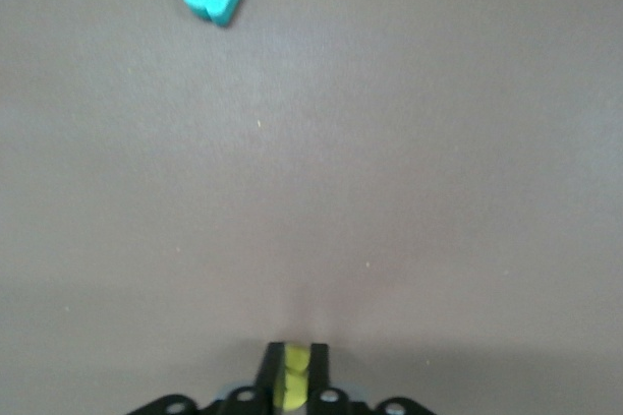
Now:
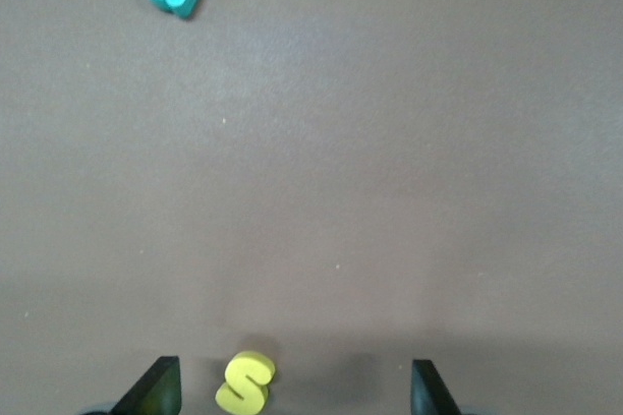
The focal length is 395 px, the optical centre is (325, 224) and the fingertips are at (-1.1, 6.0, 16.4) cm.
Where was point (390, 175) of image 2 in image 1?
[418, 176]
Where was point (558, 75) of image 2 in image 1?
[581, 81]
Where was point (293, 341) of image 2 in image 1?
[326, 337]
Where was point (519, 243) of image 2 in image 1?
[543, 243]
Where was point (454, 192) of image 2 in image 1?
[480, 193]
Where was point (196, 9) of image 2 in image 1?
[234, 18]
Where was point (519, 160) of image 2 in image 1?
[543, 162]
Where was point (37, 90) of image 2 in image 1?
[80, 93]
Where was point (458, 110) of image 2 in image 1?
[484, 114]
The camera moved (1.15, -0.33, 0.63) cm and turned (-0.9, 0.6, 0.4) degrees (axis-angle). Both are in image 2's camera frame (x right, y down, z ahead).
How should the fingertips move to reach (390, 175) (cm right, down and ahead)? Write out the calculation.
Same point in image 1: (418, 176)
Lens distortion: small
With the camera's turn undone = (418, 176) rotated by (0.9, -0.6, -0.4) degrees = (413, 169)
Shift in x = 413 - 390 = 23 px
Pixels from centre = 413 - 325 = 88 px
Depth = (focal length * move right - pixels from centre * move ahead) / shift = (395 * 1.15 - 88 * 0.63) / 23 = (454.25 - 55.44) / 23 = 398.81 / 23 = 17.3 cm
Right of the camera = (x - centre x) * depth / focal length = (390 - 325) * 17.3 / 395 = 2.8 cm
Down from the camera = (y - centre y) * depth / focal length = (175 - 224) * 17.3 / 395 = -2.1 cm
From the fingertips = (right, down, depth) - fingertips = (2.8, -2.1, 17.3) - (-1.1, 6.0, 16.4) = (3.9, -8.1, 0.9) cm
If I closed now, would that point be between the fingertips? no
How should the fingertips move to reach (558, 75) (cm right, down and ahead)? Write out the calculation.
Same point in image 1: (581, 81)
Lens distortion: small
With the camera's turn undone = (581, 81) rotated by (0.9, -0.6, -0.4) degrees = (576, 73)
Shift in x = 576 - 558 = 18 px
Pixels from centre = 576 - 325 = 251 px
Depth = (focal length * move right - pixels from centre * move ahead) / shift = (395 * 1.15 - 251 * 0.63) / 18 = (454.25 - 158.13) / 18 = 296.12 / 18 = 16.5 cm
Right of the camera: about 9.9 cm
Down from the camera: about -6.3 cm
From the fingertips = (right, down, depth) - fingertips = (9.9, -6.3, 16.5) - (-1.1, 6.0, 16.4) = (11.0, -12.3, 0.1) cm
If I closed now, would that point be between the fingertips? no
